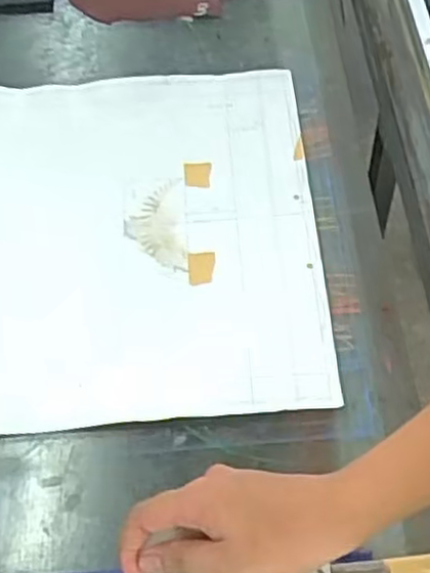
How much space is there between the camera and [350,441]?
55.2cm

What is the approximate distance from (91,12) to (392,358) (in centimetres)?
57.6

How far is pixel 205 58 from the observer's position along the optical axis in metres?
0.811

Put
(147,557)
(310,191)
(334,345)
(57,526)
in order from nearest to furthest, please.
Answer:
(147,557), (57,526), (334,345), (310,191)

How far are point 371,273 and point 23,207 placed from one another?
0.335 metres

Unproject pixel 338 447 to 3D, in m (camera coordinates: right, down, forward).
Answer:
(0.095, 0.123, 0.550)

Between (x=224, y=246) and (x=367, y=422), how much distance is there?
8.13 inches

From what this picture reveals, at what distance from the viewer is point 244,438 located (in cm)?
55.3

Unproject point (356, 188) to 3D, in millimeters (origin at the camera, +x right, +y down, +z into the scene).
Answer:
(137, -94, 698)

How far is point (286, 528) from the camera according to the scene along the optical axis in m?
0.398

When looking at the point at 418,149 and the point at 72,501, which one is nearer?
the point at 72,501

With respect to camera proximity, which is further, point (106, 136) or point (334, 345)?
point (106, 136)

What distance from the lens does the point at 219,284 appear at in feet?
2.095

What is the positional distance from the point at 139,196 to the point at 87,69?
209mm

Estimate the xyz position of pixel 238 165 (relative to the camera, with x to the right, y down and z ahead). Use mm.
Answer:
(23, -118, 713)

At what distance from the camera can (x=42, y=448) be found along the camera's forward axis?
562 millimetres

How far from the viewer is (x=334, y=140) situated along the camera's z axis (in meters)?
0.729

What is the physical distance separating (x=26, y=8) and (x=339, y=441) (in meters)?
0.657

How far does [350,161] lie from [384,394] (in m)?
0.257

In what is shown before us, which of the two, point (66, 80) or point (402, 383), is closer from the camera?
point (402, 383)

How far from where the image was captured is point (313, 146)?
28.63 inches

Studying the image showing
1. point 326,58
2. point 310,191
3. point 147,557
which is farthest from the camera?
point 326,58

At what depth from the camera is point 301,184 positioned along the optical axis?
696 mm
